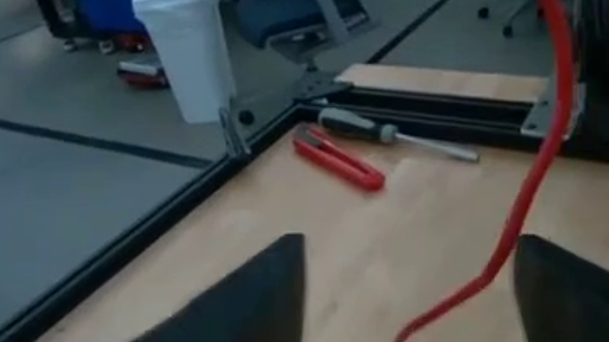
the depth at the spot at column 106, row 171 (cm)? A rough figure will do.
The spot at column 106, row 171 has a depth from the camera of 244 centimetres.
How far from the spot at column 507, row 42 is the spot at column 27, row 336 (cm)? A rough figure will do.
Straight-line distance, the spot at column 27, row 336 to the spot at column 507, row 42: 278 centimetres.
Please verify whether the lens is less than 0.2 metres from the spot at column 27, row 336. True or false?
false
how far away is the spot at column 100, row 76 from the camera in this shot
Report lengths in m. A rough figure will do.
The camera sees the spot at column 100, row 76 at a depth of 3.57 metres.
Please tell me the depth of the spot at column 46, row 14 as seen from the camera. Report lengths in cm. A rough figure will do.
Along the camera's viewing axis, the spot at column 46, row 14 is 409 centimetres out.
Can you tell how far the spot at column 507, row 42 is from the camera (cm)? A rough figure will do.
From the lens, the spot at column 507, row 42 is about 278 centimetres away.
